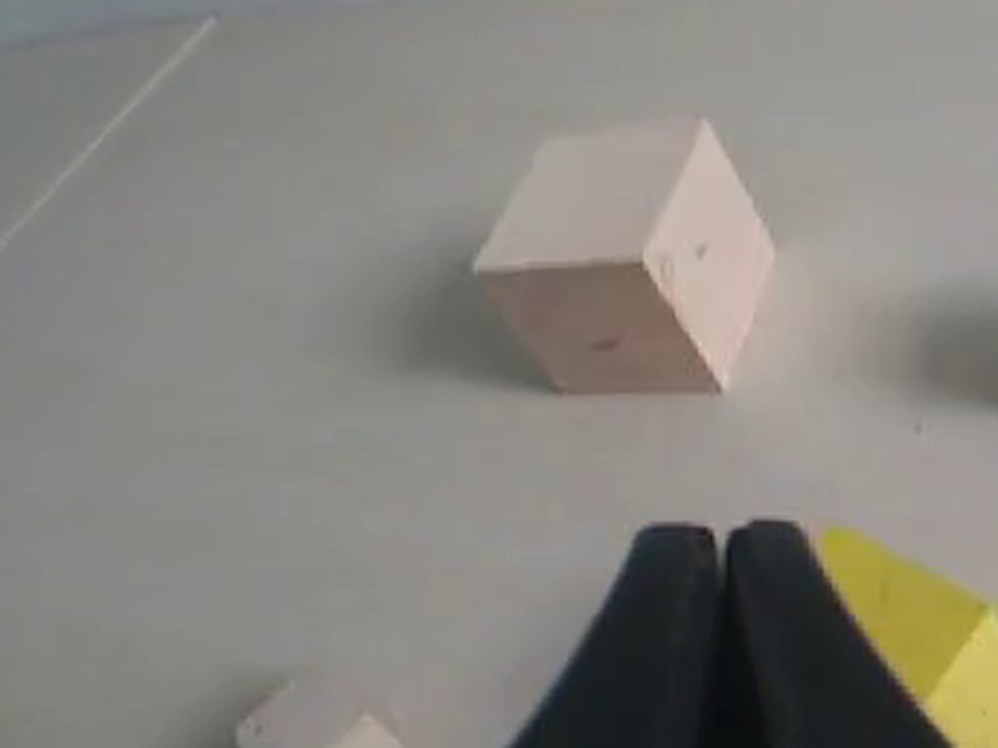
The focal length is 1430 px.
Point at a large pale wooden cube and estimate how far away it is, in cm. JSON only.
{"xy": [627, 257], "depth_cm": 51.1}
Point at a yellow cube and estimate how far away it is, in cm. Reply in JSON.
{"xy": [944, 638], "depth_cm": 37.7}
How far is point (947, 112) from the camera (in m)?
0.638
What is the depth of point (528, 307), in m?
0.556
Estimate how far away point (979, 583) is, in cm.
45.6
